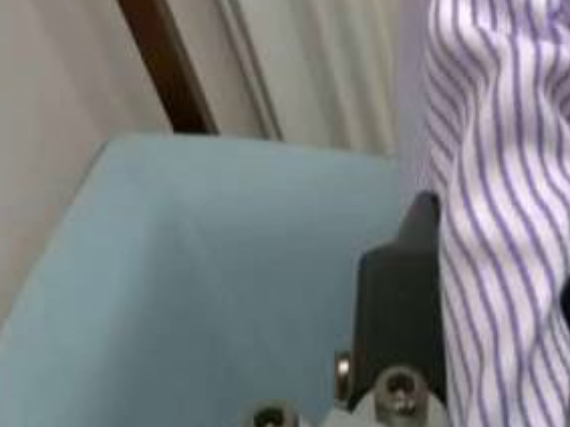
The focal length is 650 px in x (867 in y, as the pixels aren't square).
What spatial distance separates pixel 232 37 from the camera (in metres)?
1.186

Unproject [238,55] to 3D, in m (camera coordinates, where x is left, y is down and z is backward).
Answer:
(0.076, -0.211, -1.203)

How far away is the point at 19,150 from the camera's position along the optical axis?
0.667 metres

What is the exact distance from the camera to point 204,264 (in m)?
0.650

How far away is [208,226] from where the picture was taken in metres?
0.658

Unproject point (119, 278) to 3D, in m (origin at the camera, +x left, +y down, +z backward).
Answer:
(0.138, 0.043, -0.592)

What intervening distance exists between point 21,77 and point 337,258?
0.334m

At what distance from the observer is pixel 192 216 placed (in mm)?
656

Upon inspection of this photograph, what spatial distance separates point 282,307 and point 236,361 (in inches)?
2.39

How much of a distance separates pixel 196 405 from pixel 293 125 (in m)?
0.660

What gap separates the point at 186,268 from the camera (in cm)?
63.5

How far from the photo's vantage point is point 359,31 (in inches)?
44.05

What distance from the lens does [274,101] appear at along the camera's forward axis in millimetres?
1195

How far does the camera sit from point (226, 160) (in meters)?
0.679

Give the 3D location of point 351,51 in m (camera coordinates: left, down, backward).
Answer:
(-0.119, -0.211, -1.137)
